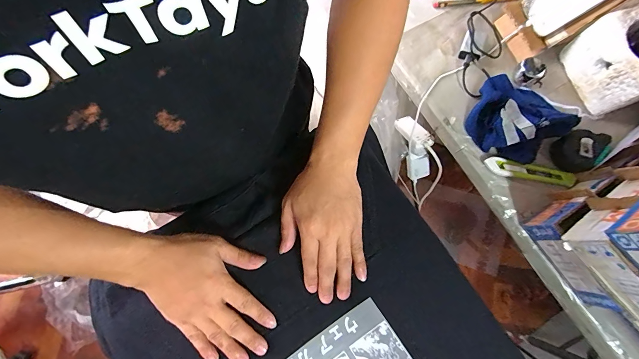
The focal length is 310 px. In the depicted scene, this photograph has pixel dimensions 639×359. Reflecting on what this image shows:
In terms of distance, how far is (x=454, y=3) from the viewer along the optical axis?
639 mm

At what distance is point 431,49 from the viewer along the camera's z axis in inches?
24.48

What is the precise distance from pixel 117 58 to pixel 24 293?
1.73 m

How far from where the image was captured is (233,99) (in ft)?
0.90

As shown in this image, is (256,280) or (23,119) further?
(256,280)

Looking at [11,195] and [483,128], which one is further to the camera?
[483,128]

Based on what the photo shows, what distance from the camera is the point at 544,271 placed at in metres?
0.54

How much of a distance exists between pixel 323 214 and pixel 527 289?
4.332ft

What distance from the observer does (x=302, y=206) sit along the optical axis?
1.176ft

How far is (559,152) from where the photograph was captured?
558 millimetres

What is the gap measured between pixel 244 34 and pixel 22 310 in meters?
1.75

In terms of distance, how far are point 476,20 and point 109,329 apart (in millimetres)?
798

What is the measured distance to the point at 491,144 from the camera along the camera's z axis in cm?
56.3

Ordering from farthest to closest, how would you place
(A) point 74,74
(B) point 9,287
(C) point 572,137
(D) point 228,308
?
(B) point 9,287
(C) point 572,137
(D) point 228,308
(A) point 74,74

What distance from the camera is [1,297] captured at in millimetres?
1300

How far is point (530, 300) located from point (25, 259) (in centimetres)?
156.4

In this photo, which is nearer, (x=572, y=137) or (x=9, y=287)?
(x=572, y=137)

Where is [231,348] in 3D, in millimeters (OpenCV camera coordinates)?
(-100, 194, 358)

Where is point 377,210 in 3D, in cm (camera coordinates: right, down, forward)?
(7.5, 4.1, 40.5)

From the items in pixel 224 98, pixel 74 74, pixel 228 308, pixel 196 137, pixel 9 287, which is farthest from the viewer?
pixel 9 287

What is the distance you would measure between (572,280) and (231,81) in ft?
1.92

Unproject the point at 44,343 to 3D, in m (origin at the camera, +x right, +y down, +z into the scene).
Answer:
(-1.135, 0.676, 1.289)

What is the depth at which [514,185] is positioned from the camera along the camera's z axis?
551 mm
